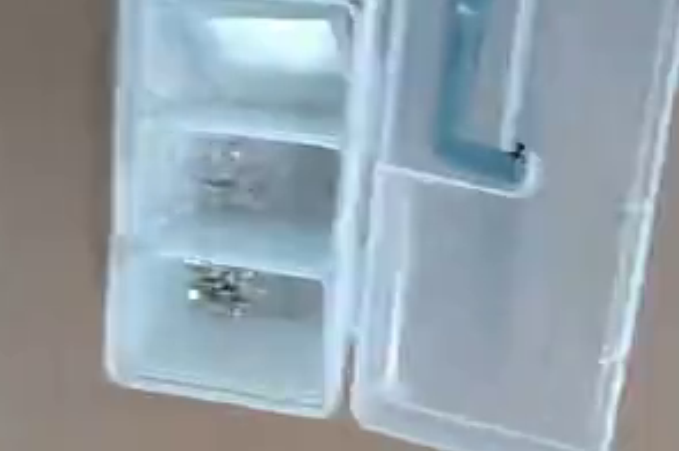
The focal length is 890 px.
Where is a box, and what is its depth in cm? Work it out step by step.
Pixel: (406, 88)
Endpoints: (115, 83), (670, 102)
Size in the image = √((670 − 115)² + (102 − 83)²) = 555 px
Physical size ≈ 22.0 cm
Depth = focal length × physical size / size in the image = 890 × 22.0 / 555 = 35.3 cm
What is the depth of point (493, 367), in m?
0.396
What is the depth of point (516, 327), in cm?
38.5
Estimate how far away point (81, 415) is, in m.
0.526
